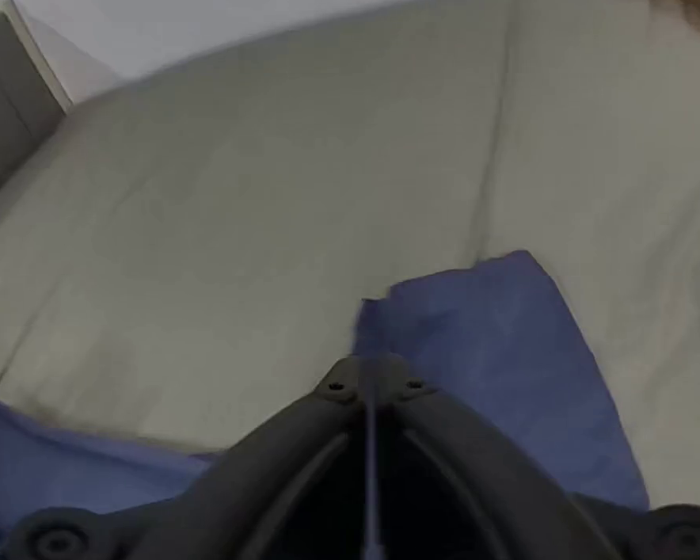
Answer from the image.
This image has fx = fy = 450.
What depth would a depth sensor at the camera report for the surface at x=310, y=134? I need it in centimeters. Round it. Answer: 54
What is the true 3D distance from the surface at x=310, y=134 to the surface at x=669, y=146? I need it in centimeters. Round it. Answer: 41
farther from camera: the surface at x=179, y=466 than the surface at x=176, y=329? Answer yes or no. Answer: No
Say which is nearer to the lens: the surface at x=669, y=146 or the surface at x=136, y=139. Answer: surface at x=669, y=146
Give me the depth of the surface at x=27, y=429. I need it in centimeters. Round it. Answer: 37
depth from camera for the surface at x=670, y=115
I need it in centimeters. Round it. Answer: 36
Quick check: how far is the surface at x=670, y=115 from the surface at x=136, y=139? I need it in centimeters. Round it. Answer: 81
